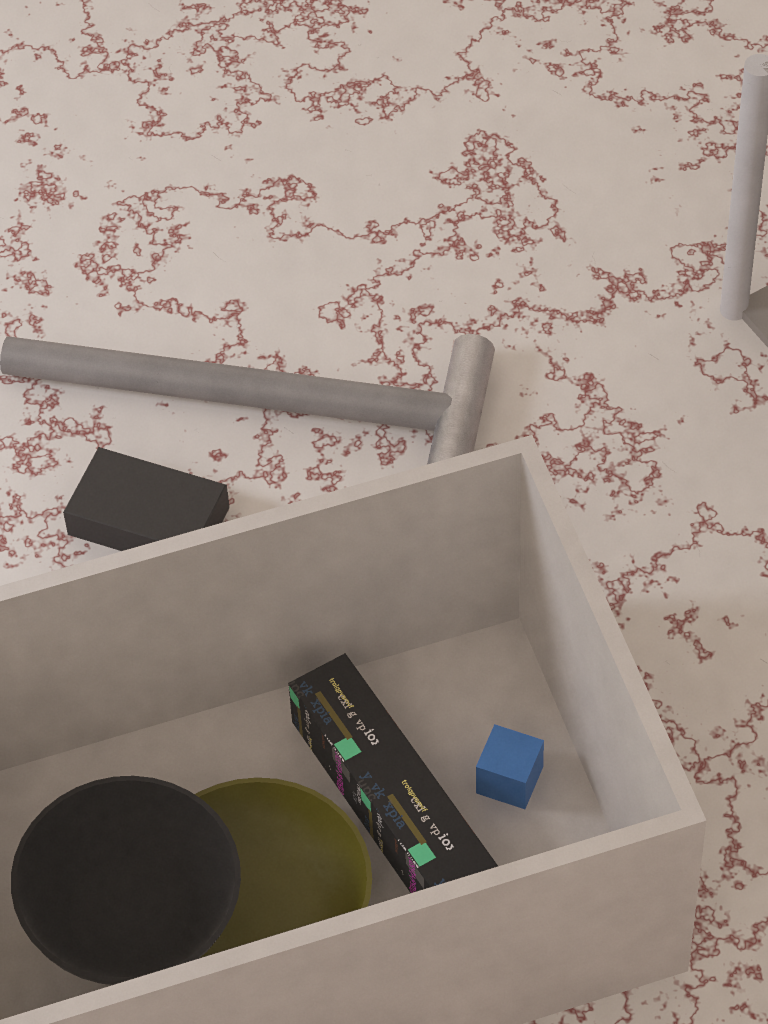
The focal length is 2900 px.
3D dist the box at (384,778) to the spot at pixel (483,720) (meters) = 0.10
range to the block at (509,766) (meters) = 1.65
distance from camera to the hammer at (277,387) (meters) = 1.83
point-to-point distance the hammer at (277,387)–the block at (509,766) (meters) = 0.32
the box at (384,778) distance from lens (meters) = 1.63
the spot at pixel (306,930) → the spot at pixel (112,595) length (meters) = 0.25
